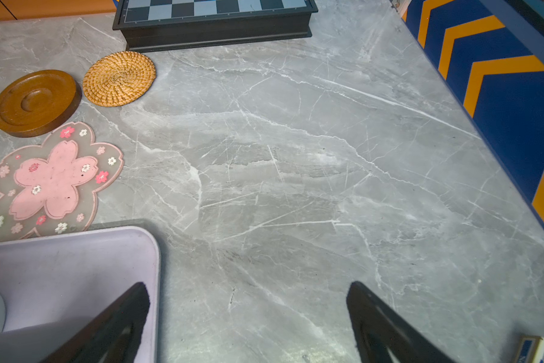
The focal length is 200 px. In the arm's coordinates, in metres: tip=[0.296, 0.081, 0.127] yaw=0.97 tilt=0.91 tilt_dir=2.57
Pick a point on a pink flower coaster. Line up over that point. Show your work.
Pink flower coaster: pixel (49, 178)
Where the gripper would land: (249, 285)
Offset right in the picture ~ -0.244 m
Offset up in the picture ~ 0.109 m
Picture right, in the arm's axes = (cos(yaw), sin(yaw)) = (cos(0.97), sin(0.97)) = (0.565, 0.825)
Picture up, in the arm's axes = (-sin(yaw), cos(yaw)) = (-0.825, 0.565)
Move = offset right * picture right + offset up * picture up = -0.244 * (0.565, 0.825) + 0.109 * (-0.825, 0.565) = (-0.228, -0.140) m
Goal = tip + move = (0.296, 0.081) + (-0.228, -0.140) = (0.068, -0.059) m
Length of the move = sqrt((-0.228)**2 + (-0.140)**2) = 0.268 m
Lined up to begin with (within 0.02 m)? 0.268 >= 0.02, so no
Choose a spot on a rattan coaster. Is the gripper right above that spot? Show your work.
Rattan coaster: pixel (120, 77)
Where the gripper would land: (249, 285)
Offset right in the picture ~ -0.195 m
Offset up in the picture ~ 0.265 m
Picture right, in the arm's axes = (cos(yaw), sin(yaw)) = (cos(0.97), sin(0.97)) = (0.565, 0.825)
Picture up, in the arm's axes = (-sin(yaw), cos(yaw)) = (-0.825, 0.565)
Move = offset right * picture right + offset up * picture up = -0.195 * (0.565, 0.825) + 0.265 * (-0.825, 0.565) = (-0.329, -0.011) m
Goal = tip + move = (0.296, 0.081) + (-0.329, -0.011) = (-0.033, 0.070) m
Length of the move = sqrt((-0.329)**2 + (-0.011)**2) = 0.329 m
Lined up (within 0.02 m)? 0.329 >= 0.02, so no
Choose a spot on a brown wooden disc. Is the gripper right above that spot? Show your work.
Brown wooden disc: pixel (37, 102)
Where the gripper would land: (249, 285)
Offset right in the picture ~ -0.305 m
Offset up in the picture ~ 0.221 m
Picture right, in the arm's axes = (cos(yaw), sin(yaw)) = (cos(0.97), sin(0.97)) = (0.565, 0.825)
Picture up, in the arm's axes = (-sin(yaw), cos(yaw)) = (-0.825, 0.565)
Move = offset right * picture right + offset up * picture up = -0.305 * (0.565, 0.825) + 0.221 * (-0.825, 0.565) = (-0.355, -0.127) m
Goal = tip + move = (0.296, 0.081) + (-0.355, -0.127) = (-0.059, -0.046) m
Length of the move = sqrt((-0.355)**2 + (-0.127)**2) = 0.377 m
Lined up (within 0.02 m)? 0.377 >= 0.02, so no
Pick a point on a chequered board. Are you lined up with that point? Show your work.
Chequered board: pixel (150, 13)
Where the gripper would land: (249, 285)
Offset right in the picture ~ -0.153 m
Offset up in the picture ~ 0.359 m
Picture right, in the arm's axes = (cos(yaw), sin(yaw)) = (cos(0.97), sin(0.97)) = (0.565, 0.825)
Picture up, in the arm's axes = (-sin(yaw), cos(yaw)) = (-0.825, 0.565)
Move = offset right * picture right + offset up * picture up = -0.153 * (0.565, 0.825) + 0.359 * (-0.825, 0.565) = (-0.383, 0.077) m
Goal = tip + move = (0.296, 0.081) + (-0.383, 0.077) = (-0.087, 0.158) m
Length of the move = sqrt((-0.383)**2 + 0.077**2) = 0.391 m
Lined up (within 0.02 m)? 0.391 >= 0.02, so no
